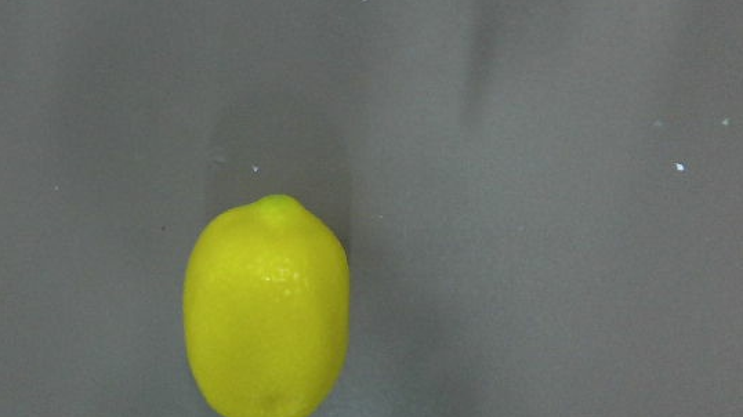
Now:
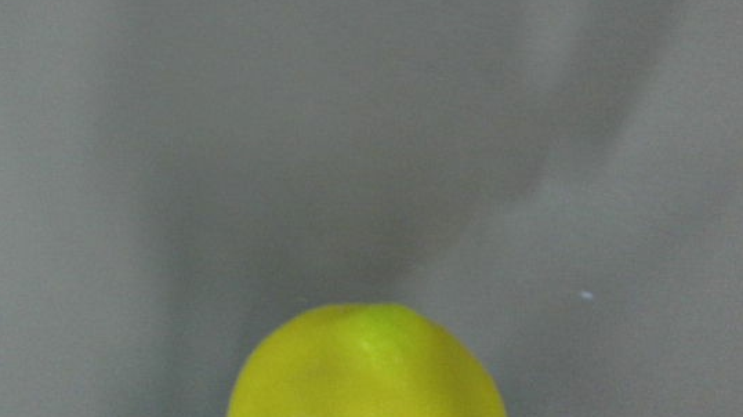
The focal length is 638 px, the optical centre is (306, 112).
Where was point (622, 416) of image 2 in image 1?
hidden
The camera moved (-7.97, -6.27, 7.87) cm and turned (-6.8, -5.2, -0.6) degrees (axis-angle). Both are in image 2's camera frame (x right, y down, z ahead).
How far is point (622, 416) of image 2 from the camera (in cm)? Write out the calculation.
In image 1: hidden, so can't triangulate
Depth: about 20.1 cm
